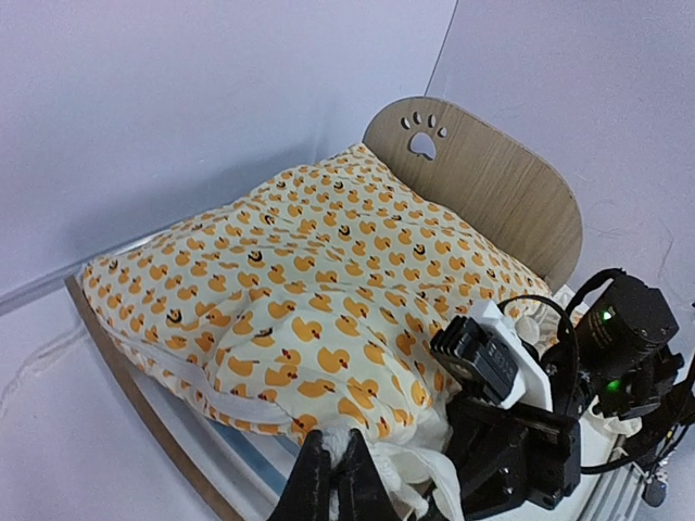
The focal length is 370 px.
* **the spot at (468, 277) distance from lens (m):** 0.359
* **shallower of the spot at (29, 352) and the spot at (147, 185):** spot at (29, 352)
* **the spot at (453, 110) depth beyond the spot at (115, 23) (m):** 0.147
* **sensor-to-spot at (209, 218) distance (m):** 0.373
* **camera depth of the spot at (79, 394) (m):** 0.346
